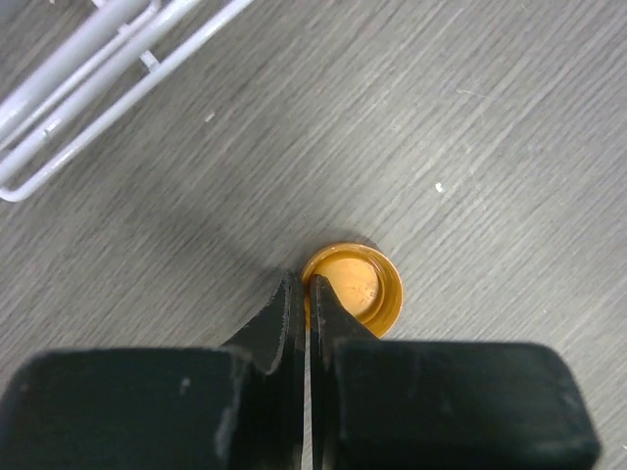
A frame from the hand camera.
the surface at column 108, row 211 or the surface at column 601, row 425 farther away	surface at column 601, row 425
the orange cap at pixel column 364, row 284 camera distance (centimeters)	15.2
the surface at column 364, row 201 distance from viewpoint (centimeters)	14.7
